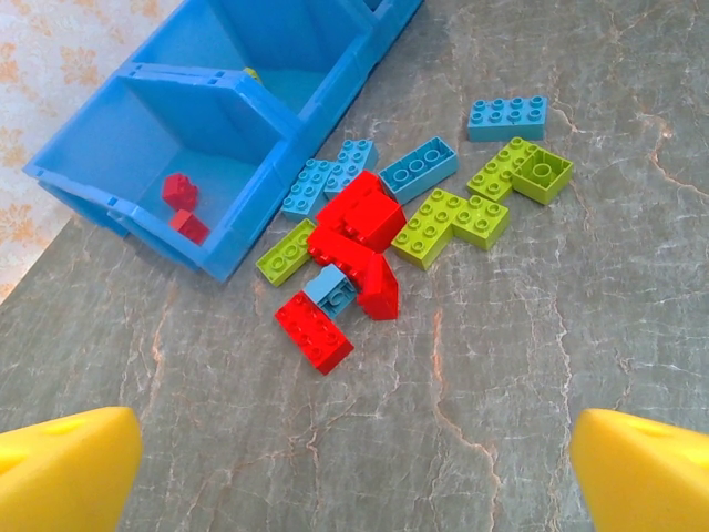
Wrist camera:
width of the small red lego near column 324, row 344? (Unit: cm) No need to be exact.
3 cm
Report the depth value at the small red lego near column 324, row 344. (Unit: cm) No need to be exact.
33 cm
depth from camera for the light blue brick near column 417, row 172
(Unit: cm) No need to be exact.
38 cm
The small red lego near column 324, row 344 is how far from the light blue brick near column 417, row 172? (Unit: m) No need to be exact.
0.17 m
